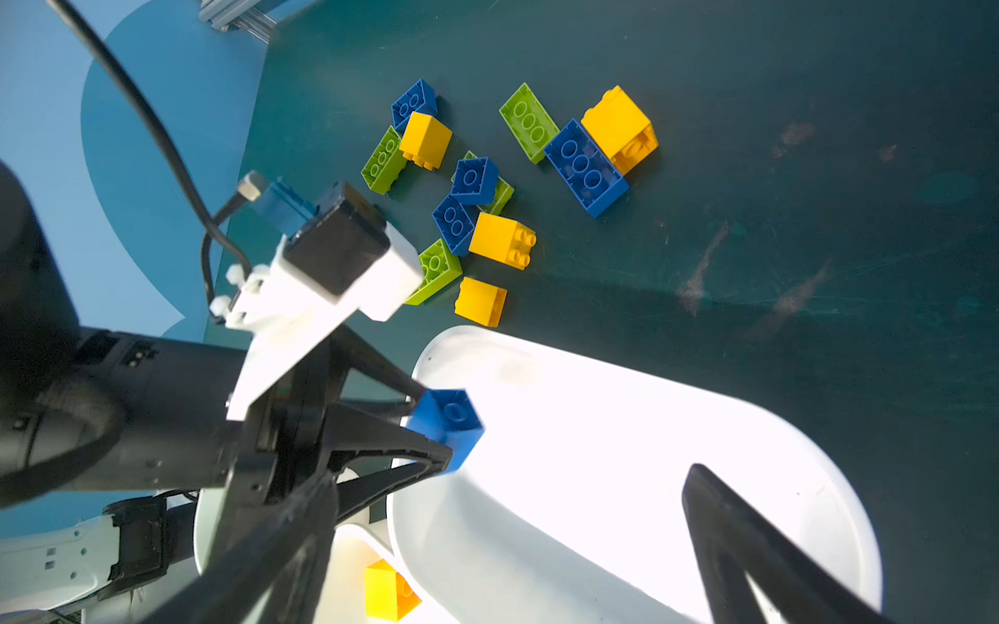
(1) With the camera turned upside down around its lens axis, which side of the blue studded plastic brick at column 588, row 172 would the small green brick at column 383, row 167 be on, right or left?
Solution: Right.
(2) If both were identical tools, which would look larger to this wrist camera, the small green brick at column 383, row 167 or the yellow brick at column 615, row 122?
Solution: The yellow brick.
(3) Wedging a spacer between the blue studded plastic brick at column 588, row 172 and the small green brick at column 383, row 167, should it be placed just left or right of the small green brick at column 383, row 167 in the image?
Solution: Right.
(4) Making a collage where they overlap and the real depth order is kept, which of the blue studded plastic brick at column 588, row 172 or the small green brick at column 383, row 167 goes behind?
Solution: The small green brick.
